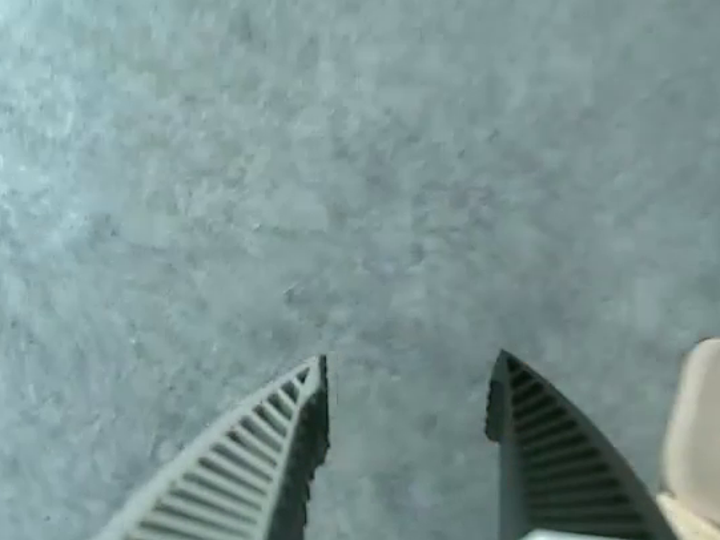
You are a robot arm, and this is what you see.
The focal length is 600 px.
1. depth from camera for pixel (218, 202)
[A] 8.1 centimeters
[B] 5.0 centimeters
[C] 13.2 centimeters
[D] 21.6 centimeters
[D] 21.6 centimeters
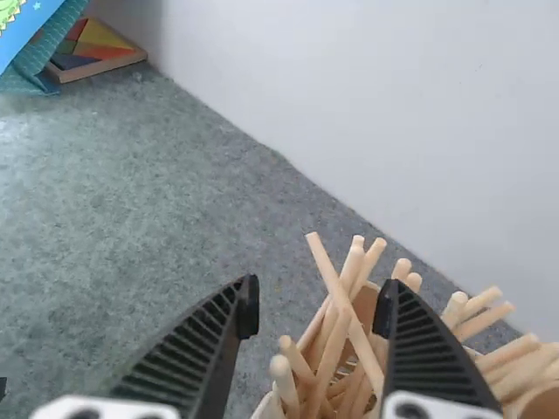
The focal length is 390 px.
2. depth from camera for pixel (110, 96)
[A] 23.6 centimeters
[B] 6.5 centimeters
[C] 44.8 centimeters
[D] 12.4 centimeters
[C] 44.8 centimeters
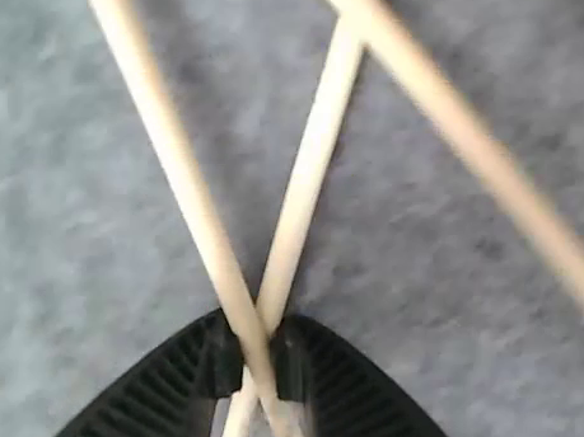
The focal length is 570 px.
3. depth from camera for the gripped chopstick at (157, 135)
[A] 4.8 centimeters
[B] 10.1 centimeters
[B] 10.1 centimeters
